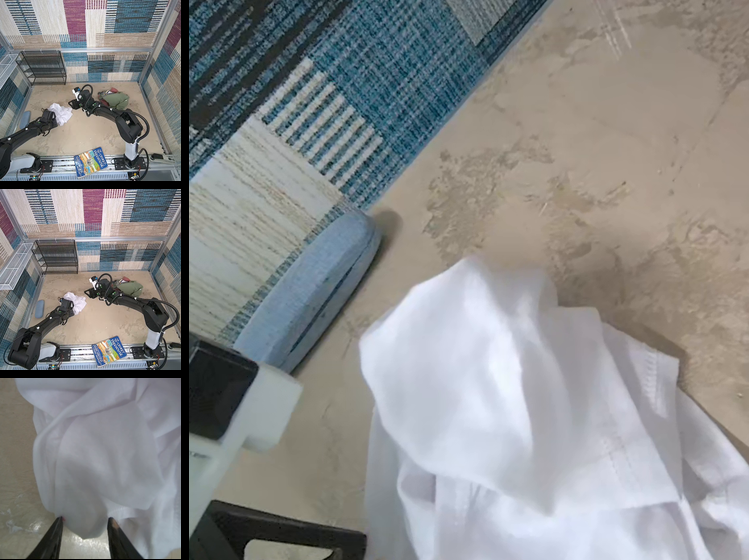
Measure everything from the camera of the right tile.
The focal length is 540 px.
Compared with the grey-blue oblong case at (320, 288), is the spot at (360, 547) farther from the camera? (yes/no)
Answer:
No
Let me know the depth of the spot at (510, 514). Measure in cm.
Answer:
Close to 22.7 centimetres.
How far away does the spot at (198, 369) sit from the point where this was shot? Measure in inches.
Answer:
8.8 inches.
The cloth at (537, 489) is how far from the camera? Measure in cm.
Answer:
Close to 20.8 centimetres.
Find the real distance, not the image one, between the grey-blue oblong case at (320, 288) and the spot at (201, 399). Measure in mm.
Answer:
They're about 240 millimetres apart.
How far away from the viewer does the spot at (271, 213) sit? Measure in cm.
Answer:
Estimated at 58.3 centimetres.
